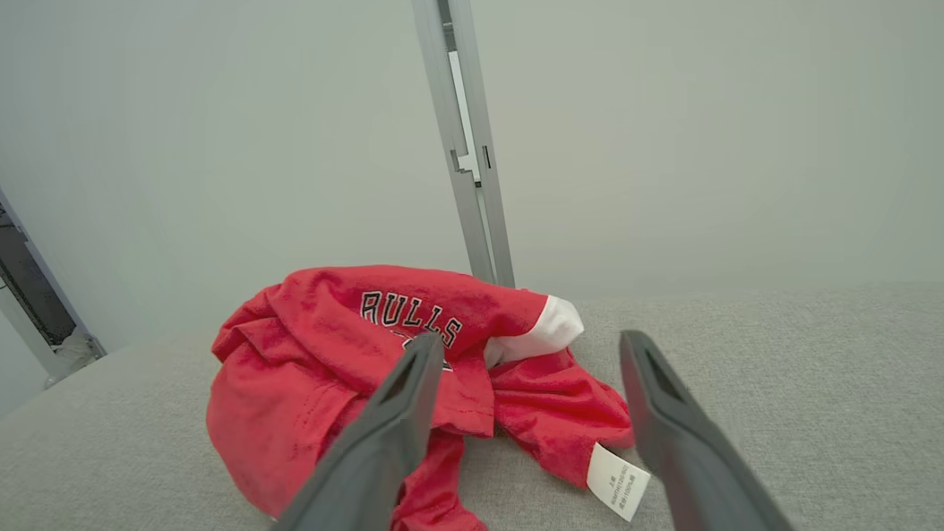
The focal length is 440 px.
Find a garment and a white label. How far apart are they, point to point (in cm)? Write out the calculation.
Garment: pixel (310, 346), depth ≈ 22.6 cm
White label: pixel (616, 478), depth ≈ 22.1 cm
Offset in the image plane ≈ 16.9 cm
Depth offset = 22.6 − 22.1 = 0.5 cm
Distance = √(offset in the image plane² + depth offset²) = √(16.9² + 0.5²) = 16.9 cm
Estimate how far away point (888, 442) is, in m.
0.25
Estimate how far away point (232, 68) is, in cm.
70.7
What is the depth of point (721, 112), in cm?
63.0
